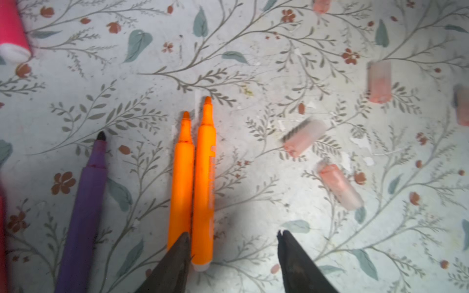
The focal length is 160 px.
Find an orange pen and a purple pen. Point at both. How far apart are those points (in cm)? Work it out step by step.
Orange pen: at (204, 198), depth ≈ 12.1 cm
Purple pen: at (75, 266), depth ≈ 10.8 cm
Offset across the image ≈ 9.1 cm
Depth offset = 12.1 − 10.8 = 1.3 cm
Total distance = √(offset across the image² + depth offset²) = √(9.1² + 1.3²) = 9.2 cm
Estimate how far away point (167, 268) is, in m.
0.07
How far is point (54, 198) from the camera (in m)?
0.12
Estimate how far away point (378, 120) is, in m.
0.16
